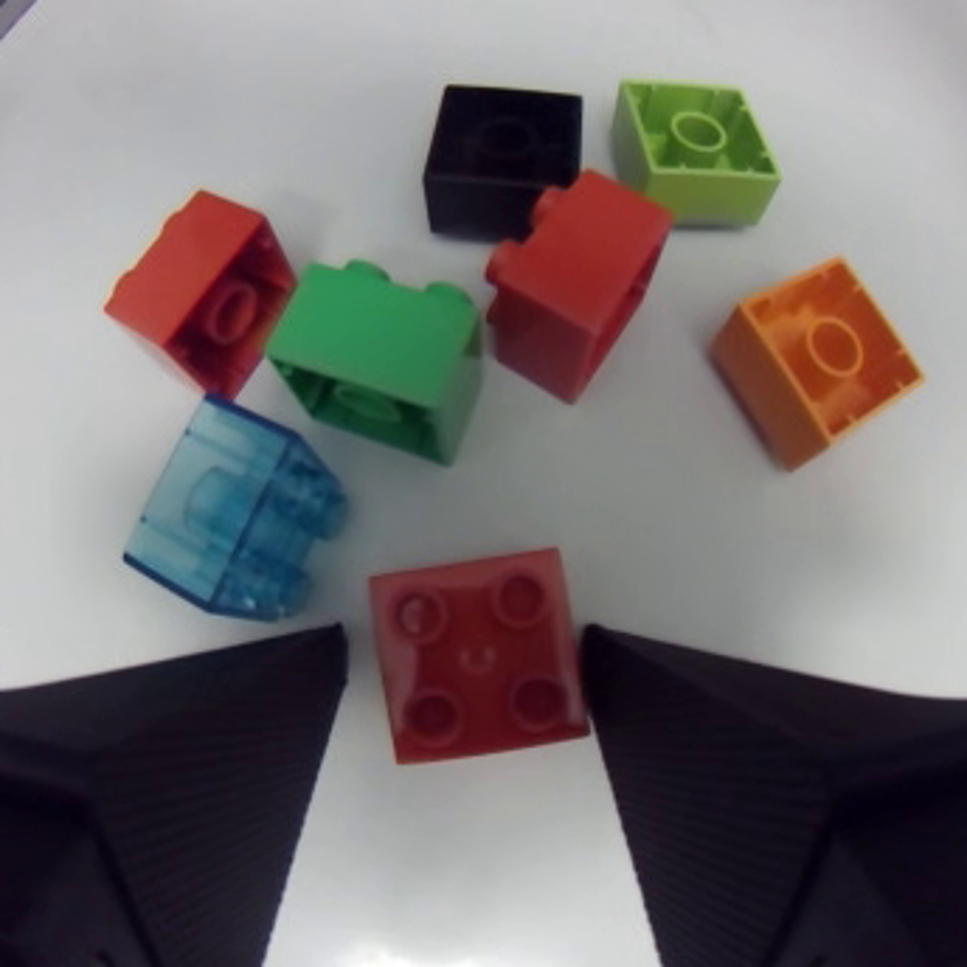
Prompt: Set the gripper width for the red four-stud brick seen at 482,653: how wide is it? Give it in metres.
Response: roughly 0.031 metres

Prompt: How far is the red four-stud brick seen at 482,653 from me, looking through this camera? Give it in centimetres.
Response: About 9.9 centimetres.

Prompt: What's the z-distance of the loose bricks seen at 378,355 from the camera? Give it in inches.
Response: About 3.9 inches from the camera.

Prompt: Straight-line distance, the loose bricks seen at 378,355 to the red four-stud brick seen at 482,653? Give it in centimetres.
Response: Straight line: 5.0 centimetres.

